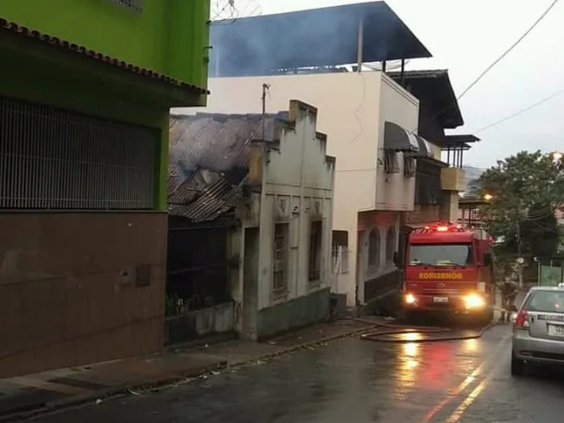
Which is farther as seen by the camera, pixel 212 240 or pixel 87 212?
pixel 212 240

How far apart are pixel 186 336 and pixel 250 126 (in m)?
8.18

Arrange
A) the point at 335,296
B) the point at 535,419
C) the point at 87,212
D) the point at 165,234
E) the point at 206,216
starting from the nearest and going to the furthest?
the point at 535,419 < the point at 87,212 < the point at 165,234 < the point at 206,216 < the point at 335,296

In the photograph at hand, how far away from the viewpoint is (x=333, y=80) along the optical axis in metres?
24.2

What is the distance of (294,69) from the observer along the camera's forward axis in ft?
94.1

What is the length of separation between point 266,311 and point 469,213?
39.7m

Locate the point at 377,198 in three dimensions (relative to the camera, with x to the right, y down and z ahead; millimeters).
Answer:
(3305, -464, 24582)

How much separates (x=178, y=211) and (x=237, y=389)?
20.5 feet

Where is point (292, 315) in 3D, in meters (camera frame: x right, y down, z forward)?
(0.28, 2.68, 18.34)

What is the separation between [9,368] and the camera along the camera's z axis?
359 inches

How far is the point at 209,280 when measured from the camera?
49.0ft

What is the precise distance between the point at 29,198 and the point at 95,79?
1828 millimetres

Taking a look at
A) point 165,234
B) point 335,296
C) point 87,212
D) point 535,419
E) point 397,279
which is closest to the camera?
point 535,419

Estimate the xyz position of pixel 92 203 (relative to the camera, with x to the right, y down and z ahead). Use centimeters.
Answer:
(-286, -13, 1076)

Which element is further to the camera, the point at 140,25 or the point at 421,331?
the point at 421,331

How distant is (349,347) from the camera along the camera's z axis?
53.1 ft

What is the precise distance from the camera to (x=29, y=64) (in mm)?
8753

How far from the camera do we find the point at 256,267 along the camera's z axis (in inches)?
626

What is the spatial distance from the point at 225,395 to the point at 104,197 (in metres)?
3.75

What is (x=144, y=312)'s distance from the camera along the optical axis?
12000mm

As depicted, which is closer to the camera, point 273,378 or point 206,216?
point 273,378

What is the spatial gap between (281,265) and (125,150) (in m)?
7.00

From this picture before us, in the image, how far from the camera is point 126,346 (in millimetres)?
11509
